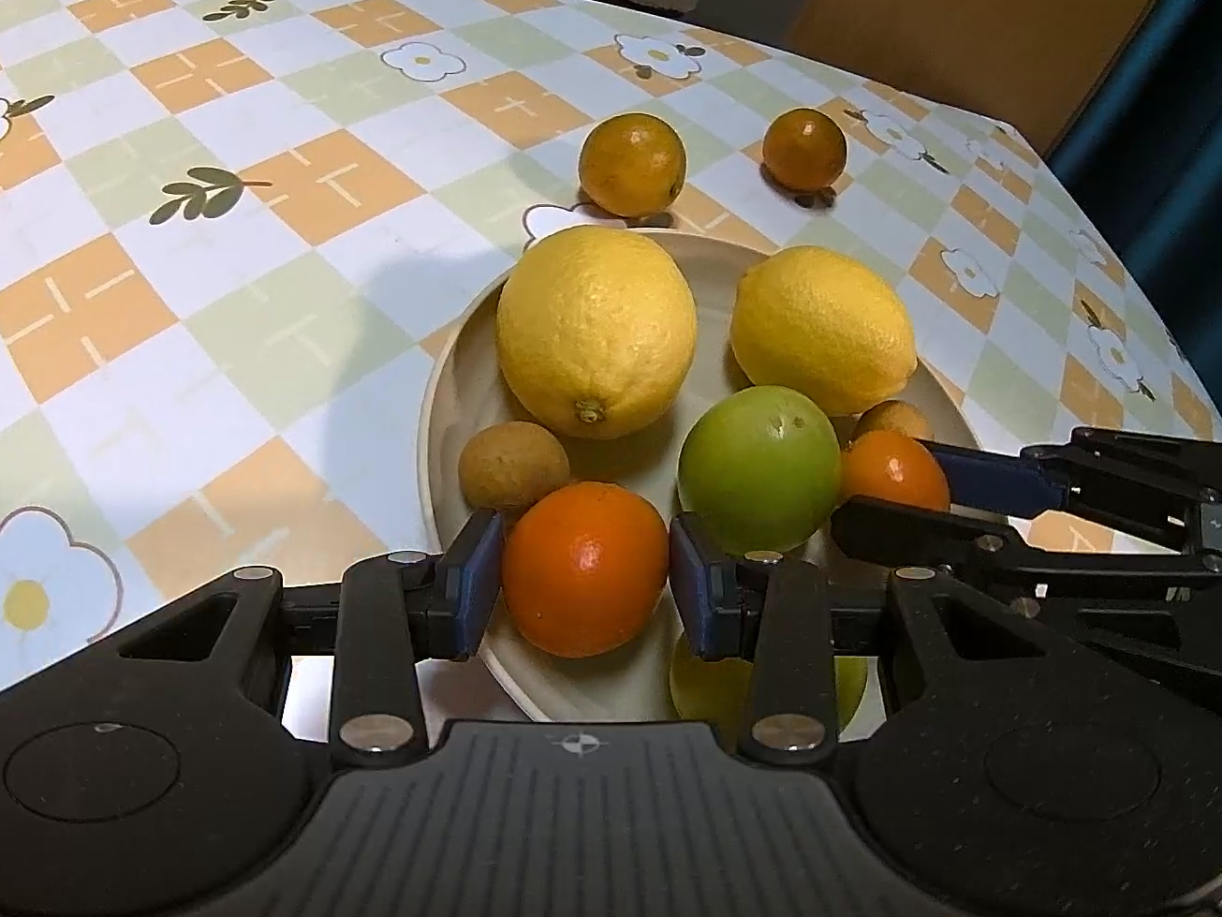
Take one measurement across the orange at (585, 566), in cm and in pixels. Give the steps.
Actual size ≈ 3.7 cm
Opposite edges: (585, 481), (585, 656)
Size in the image = 656 - 481 = 175 px
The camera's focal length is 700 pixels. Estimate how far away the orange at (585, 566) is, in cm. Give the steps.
Distance = focal length × actual size / size in the image = 700 × 3.7 / 175 = 14.8 cm
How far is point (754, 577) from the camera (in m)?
0.109
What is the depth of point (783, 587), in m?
0.095
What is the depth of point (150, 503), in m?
0.162
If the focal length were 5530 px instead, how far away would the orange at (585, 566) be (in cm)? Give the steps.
Distance = focal length × actual size / size in the image = 5530 × 3.7 / 175 = 116.9 cm
